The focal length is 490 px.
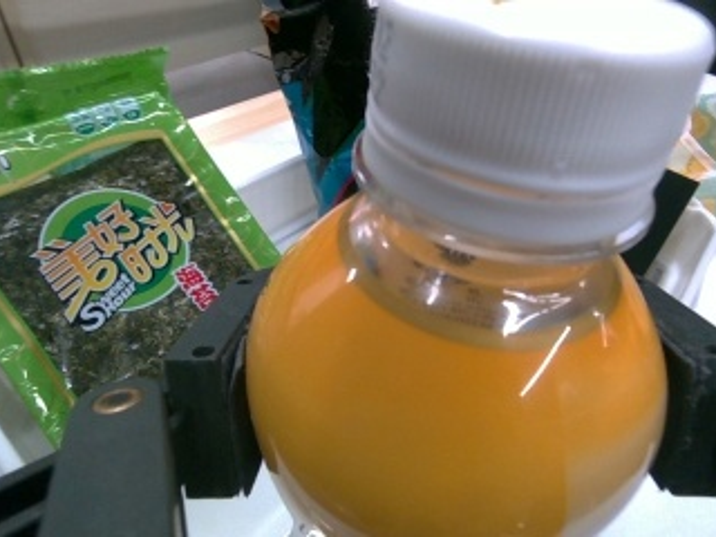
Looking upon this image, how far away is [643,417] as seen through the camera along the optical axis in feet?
0.205

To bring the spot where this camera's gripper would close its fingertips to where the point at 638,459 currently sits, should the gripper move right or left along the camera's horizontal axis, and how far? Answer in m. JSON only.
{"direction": "right", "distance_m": 0.020}

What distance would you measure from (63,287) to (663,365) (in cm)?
18.6

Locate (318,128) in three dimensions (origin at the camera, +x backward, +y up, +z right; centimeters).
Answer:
(-22.8, 6.6, -1.8)

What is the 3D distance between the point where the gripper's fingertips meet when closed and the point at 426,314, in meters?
0.052

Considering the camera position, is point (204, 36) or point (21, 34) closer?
point (21, 34)

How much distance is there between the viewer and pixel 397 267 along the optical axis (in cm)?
6.2

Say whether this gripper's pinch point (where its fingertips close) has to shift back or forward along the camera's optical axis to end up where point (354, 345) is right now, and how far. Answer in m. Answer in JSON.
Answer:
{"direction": "back", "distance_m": 0.049}

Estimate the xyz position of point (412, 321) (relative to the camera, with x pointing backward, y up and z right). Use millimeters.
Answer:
(-60, -7, 7)

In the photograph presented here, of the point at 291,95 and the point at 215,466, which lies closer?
the point at 215,466

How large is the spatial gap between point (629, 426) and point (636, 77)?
0.044 m

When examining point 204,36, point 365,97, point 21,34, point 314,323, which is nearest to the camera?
point 314,323

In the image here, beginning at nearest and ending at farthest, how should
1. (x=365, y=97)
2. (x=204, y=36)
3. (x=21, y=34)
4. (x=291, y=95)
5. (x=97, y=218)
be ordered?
(x=97, y=218) < (x=365, y=97) < (x=291, y=95) < (x=21, y=34) < (x=204, y=36)

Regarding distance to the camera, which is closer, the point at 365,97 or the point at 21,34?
the point at 365,97

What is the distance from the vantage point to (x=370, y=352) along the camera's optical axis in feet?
0.202

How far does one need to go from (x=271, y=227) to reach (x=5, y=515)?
220mm

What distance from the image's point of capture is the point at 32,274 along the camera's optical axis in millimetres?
175

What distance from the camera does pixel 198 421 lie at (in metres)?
0.071

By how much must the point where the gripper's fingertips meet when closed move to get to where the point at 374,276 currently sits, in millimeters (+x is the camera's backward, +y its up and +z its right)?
(49, 5, -15)

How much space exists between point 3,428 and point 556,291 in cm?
18.0

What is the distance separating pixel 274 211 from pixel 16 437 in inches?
6.02

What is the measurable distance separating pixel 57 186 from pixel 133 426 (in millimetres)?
161

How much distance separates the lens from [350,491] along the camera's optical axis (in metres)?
0.063

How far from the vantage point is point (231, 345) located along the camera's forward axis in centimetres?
7.5

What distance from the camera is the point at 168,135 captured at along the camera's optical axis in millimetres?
213

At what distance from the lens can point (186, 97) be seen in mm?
1884

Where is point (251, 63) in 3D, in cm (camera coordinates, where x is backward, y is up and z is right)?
(-213.3, 89.4, -46.0)
